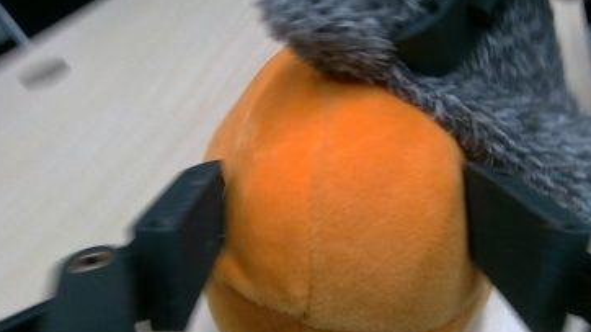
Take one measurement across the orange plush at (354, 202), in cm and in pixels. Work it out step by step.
True span ≈ 5.6 cm
Edges: (226, 204), (463, 201)
Span in pixels = √((463 − 226)² + (204 − 201)²) = 237 px
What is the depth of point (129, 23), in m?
0.44
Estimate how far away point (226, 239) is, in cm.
8.7
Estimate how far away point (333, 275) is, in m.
0.07
